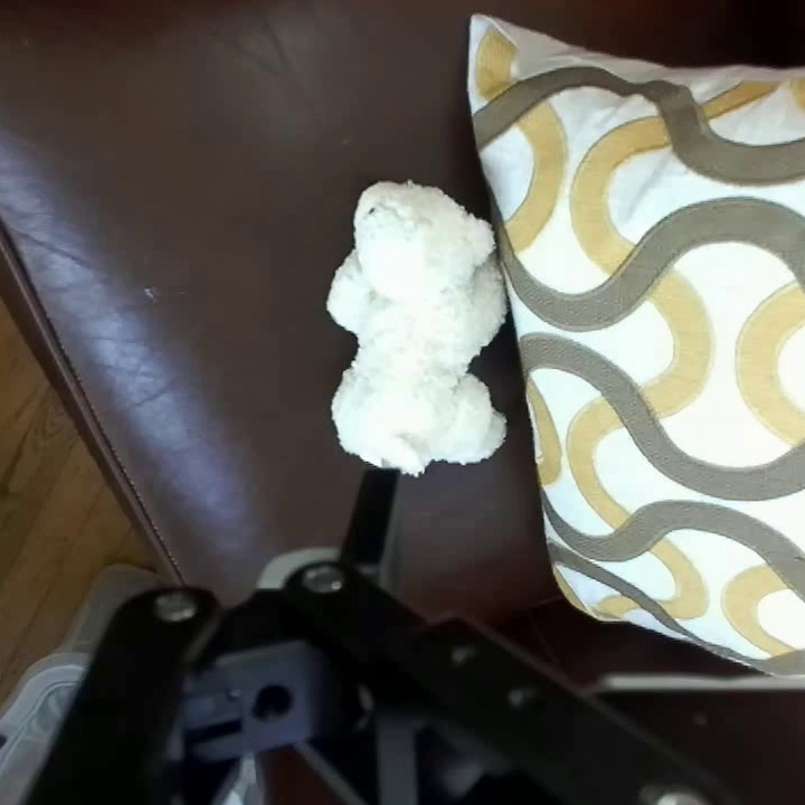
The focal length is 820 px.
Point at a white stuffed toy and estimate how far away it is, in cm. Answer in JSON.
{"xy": [418, 329], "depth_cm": 46.7}
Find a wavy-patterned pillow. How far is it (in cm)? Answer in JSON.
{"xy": [804, 347], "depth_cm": 39.0}
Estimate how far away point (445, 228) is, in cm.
45.0
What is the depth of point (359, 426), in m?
0.483
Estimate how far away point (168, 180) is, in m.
0.480
